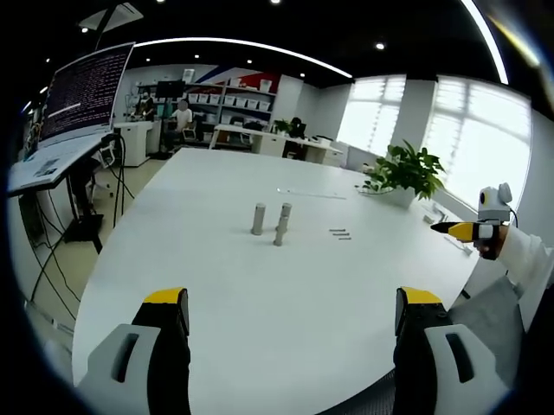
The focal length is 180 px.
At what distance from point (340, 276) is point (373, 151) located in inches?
143.56

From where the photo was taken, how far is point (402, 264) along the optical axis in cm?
38.4

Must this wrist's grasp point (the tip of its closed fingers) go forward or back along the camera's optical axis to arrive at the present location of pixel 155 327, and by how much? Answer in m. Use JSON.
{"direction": "back", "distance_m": 0.064}

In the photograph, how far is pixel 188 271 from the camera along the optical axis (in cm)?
23.9

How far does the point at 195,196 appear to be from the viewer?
1.478 feet

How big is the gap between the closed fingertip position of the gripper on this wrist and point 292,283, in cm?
17.4

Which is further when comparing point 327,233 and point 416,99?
point 416,99

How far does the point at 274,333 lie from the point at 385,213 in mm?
694

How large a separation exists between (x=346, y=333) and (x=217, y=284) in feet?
0.659

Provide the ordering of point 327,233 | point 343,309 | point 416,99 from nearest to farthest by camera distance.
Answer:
point 343,309 < point 327,233 < point 416,99

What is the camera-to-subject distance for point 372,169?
1.700 metres

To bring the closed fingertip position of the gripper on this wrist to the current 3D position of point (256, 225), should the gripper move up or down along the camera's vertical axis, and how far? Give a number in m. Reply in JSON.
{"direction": "up", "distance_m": 0.027}

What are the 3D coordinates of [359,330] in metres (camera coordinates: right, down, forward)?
(0.106, 0.179, 0.210)

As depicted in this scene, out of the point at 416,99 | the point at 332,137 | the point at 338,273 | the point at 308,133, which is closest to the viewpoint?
the point at 338,273

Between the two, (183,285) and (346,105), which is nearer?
(183,285)

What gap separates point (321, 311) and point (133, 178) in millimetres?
3124

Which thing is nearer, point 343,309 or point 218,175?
point 343,309

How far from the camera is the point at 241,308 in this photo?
0.215 meters

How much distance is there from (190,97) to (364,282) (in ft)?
20.569

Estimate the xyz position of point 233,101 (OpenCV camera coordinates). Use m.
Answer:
(-1.717, -3.389, 4.790)

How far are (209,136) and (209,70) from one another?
2.368m

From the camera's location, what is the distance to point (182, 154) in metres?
0.803

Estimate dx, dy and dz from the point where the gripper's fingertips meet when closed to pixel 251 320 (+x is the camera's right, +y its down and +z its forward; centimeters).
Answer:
(-5.1, 8.5, 8.6)

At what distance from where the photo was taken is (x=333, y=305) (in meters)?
0.251

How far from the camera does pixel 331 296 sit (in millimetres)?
266

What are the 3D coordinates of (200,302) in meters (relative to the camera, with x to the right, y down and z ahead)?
(-0.118, 0.125, 0.201)

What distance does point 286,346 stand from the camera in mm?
177
